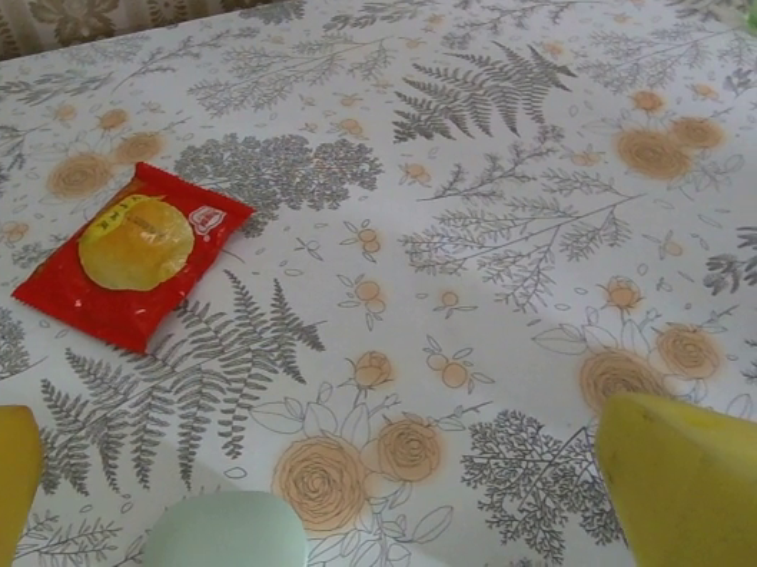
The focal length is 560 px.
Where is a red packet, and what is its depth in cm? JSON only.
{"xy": [112, 281], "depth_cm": 28.2}
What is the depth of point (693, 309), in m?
0.284
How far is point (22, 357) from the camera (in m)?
0.276
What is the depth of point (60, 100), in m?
0.407
